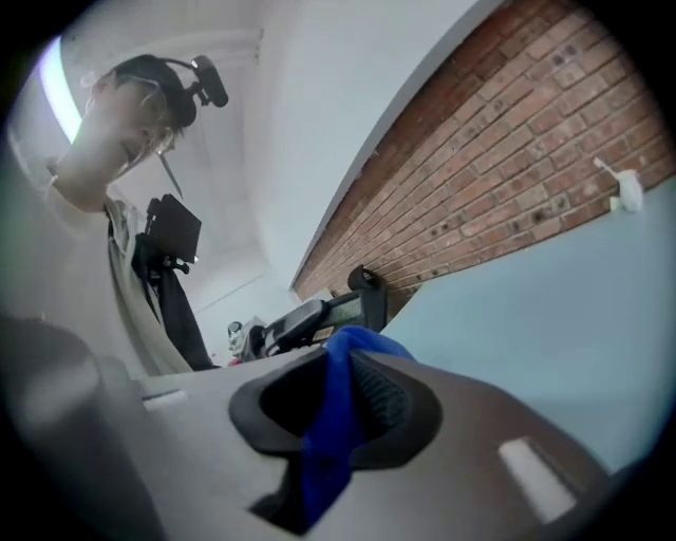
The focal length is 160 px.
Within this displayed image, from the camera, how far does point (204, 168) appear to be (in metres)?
1.451

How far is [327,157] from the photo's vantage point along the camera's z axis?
2.323 ft

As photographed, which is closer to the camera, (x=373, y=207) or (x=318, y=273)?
(x=373, y=207)

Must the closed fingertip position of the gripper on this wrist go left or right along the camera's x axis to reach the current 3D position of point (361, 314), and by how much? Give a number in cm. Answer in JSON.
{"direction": "right", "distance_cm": 3.1}

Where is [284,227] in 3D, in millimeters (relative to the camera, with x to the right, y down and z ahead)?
(-592, -469, 1669)

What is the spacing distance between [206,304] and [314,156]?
12.726ft

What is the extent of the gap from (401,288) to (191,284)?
4.301 m

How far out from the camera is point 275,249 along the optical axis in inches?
98.58

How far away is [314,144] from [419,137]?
0.533m

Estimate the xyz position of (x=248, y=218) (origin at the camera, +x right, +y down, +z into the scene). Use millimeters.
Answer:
(-1860, -1082, 2966)

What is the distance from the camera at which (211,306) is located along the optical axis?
301.8 centimetres

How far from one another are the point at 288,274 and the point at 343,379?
2.621m

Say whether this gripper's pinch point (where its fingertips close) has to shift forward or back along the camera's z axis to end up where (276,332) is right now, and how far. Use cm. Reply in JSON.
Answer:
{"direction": "forward", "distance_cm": 9.8}

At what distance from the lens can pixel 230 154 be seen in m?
1.531

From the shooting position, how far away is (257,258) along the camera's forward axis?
3574 mm

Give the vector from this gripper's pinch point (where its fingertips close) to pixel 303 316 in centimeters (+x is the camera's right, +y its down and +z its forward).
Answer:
(-3.8, 0.6, 9.1)

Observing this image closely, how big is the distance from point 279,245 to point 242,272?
192.0cm

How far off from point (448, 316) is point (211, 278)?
14.025ft

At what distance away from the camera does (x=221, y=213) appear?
2.367 metres

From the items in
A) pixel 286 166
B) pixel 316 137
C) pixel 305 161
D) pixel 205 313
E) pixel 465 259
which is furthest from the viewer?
pixel 205 313

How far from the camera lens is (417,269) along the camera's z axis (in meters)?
0.808

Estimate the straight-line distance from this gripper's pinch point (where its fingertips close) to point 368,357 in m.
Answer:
0.029

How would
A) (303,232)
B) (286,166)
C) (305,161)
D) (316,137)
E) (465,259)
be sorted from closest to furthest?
(465,259), (316,137), (305,161), (286,166), (303,232)

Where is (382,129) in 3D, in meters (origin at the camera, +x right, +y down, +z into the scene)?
(0.172, -0.552, 0.493)

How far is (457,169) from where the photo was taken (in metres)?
0.438

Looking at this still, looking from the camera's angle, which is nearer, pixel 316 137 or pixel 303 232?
pixel 316 137

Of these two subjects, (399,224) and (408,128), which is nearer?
(408,128)
